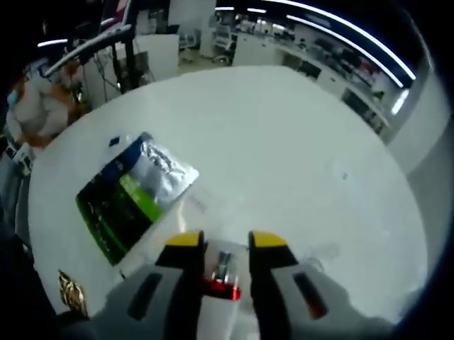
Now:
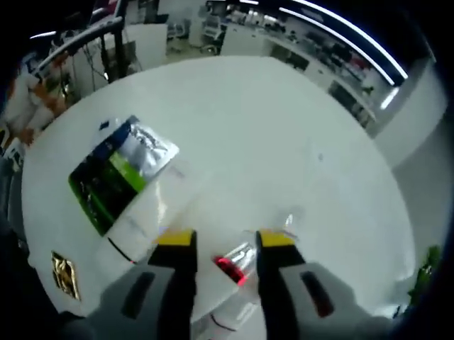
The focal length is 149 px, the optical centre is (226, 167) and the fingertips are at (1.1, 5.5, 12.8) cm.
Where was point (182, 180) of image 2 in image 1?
[203, 211]
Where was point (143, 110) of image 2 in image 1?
[155, 123]
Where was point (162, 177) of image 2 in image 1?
[181, 206]
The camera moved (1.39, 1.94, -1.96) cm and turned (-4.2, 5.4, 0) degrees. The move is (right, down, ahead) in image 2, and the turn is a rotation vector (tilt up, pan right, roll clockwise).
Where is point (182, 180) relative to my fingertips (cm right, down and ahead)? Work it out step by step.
In image 1: (203, 211)
Lens distortion: too large to triangulate
Depth ≈ 17.7 cm
Right of the camera ≈ -5.4 cm
Down from the camera ≈ 1.5 cm
Offset = (right, down, depth) − fingertips = (-5.4, 1.5, 17.7) − (1.1, 5.5, 12.8) = (-6.5, -4.0, 4.9) cm
Between the fingers? no
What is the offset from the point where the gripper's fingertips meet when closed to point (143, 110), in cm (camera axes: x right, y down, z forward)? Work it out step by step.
In image 1: (155, 123)
Lens distortion: too large to triangulate
Depth ≈ 22.8 cm
Right of the camera ≈ -15.2 cm
Down from the camera ≈ -10.6 cm
Offset = (right, down, depth) − fingertips = (-15.2, -10.6, 22.8) − (1.1, 5.5, 12.8) = (-16.3, -16.1, 10.0) cm
Between the fingers? no
